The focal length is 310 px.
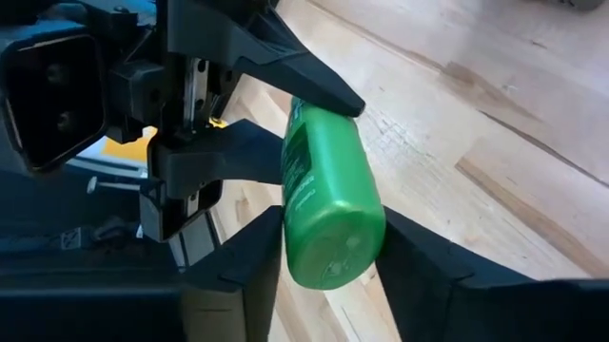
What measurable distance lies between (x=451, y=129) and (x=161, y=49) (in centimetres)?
21.4

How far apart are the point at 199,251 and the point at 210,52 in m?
0.50

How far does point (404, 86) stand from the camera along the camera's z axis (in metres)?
0.29

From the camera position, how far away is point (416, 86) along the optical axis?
0.918ft

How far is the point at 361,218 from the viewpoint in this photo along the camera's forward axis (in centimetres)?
7.9

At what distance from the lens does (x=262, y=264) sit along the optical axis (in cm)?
7.1

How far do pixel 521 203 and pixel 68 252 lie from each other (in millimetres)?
761

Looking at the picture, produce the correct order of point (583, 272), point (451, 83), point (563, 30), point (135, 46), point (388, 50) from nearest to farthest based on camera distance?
point (135, 46), point (583, 272), point (563, 30), point (451, 83), point (388, 50)

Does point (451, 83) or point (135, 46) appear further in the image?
point (451, 83)

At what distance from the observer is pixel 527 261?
0.19 meters

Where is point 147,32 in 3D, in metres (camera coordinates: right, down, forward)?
(-0.065, -0.058, 0.129)

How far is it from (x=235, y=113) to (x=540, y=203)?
46.2cm

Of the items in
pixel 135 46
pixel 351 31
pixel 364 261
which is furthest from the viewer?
pixel 351 31

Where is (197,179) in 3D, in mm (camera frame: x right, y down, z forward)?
(-52, 4, 152)

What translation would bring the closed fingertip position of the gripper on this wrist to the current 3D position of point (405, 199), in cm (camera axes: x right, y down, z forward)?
(7.8, 0.7, 15.7)

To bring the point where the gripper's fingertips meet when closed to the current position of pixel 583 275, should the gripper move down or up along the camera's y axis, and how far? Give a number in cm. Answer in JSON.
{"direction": "down", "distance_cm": 4.1}

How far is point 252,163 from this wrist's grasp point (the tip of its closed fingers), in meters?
0.06

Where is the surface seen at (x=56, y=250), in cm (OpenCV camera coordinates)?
(-49.5, 16.2, 61.7)

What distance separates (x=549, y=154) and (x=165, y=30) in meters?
0.23

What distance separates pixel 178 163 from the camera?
0.14 metres

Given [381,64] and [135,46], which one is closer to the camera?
[135,46]

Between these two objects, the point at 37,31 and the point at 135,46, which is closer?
the point at 37,31

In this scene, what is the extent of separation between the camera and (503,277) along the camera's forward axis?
61 millimetres

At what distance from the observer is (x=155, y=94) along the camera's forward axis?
0.451ft

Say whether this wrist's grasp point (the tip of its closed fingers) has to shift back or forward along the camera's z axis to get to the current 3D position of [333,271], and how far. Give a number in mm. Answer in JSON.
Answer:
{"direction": "back", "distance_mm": 19}

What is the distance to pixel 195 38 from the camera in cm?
11.5
